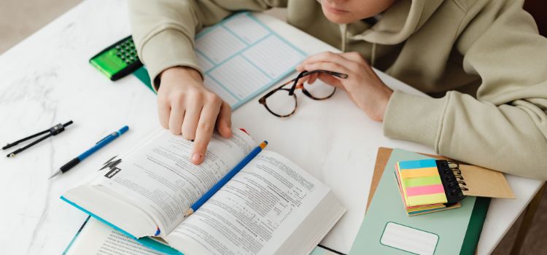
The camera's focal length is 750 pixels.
true width of the green calculator at pixel <117, 59> - 6.9 cm
distance from the spiral notebook at pixel <444, 183> to the eyeglasses at pixel <288, 96> - 29.0 cm
the eyeglasses at pixel <288, 96> maximum length - 13.9 cm
